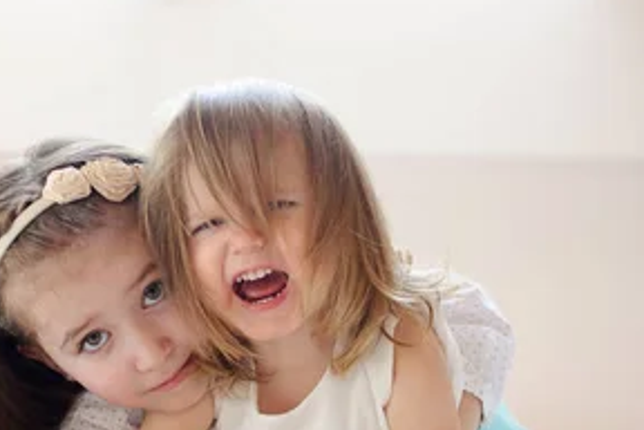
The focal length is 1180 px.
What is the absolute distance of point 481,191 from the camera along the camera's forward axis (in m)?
2.46

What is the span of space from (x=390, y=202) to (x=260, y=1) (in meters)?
0.50

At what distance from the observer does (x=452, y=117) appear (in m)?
2.37

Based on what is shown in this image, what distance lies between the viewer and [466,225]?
2.48 meters

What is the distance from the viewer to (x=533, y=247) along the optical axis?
2.44 metres

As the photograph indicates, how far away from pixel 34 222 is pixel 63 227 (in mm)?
36

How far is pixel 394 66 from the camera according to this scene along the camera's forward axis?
2396 mm

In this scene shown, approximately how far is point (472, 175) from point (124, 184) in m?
1.39

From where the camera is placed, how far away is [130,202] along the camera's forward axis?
3.87ft

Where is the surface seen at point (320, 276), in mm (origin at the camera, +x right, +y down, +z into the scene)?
(-1, 56, 1065)

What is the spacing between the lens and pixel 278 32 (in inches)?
96.3

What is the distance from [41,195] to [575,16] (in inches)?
57.1

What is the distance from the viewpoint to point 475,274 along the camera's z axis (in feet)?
8.08

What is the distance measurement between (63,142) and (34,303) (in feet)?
0.69

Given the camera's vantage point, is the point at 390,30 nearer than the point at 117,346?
No

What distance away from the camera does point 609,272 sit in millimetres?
2410

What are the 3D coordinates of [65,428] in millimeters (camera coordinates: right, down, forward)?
(-286, 238, 1293)

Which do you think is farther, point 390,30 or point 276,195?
point 390,30

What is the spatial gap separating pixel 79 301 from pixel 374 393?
0.30m

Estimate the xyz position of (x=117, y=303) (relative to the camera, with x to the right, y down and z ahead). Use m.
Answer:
(-0.20, 0.09, 1.13)

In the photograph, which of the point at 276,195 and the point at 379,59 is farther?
the point at 379,59
